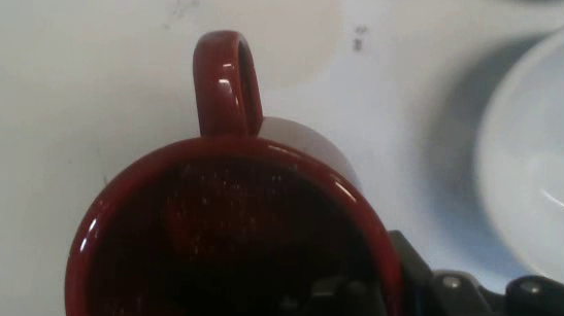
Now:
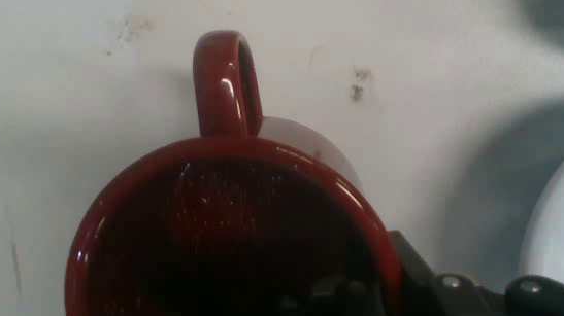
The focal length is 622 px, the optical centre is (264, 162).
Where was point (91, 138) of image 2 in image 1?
[156, 93]
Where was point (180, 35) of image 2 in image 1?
[220, 9]
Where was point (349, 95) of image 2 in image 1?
[351, 46]
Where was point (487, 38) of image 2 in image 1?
out of view
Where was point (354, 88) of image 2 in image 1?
[355, 40]
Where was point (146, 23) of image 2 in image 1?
[193, 2]
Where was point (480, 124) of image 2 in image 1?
[455, 63]
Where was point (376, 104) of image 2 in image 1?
[373, 53]
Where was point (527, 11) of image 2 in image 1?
out of view
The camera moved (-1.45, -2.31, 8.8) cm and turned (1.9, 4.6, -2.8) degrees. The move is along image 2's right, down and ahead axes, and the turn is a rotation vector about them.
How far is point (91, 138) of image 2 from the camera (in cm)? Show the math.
In image 1: (156, 93)
Lens distortion: small
With the camera's turn undone = (156, 93) rotated by (-1.9, -4.6, 2.8) degrees = (107, 106)
Shift in y = 106 − 138 = -32 px
Pixels from centre = 106 − 162 = -56 px
Depth = (focal length × move down − pixels from centre × move ahead) ÷ shift = (622 × (-2.31) − (-56) × 8.8) ÷ (-32) = (-1436.82 − (-492.8)) ÷ (-32) = -944.02 ÷ (-32) = 29.5 cm
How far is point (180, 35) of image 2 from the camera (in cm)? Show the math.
In image 1: (220, 9)
Lens distortion: small
With the camera's turn undone = (220, 9) rotated by (-1.9, -4.6, 2.8) degrees = (177, 26)
Shift in y = 26 − 35 = -9 px, too small to triangulate
Depth by eye ≈ 29.2 cm
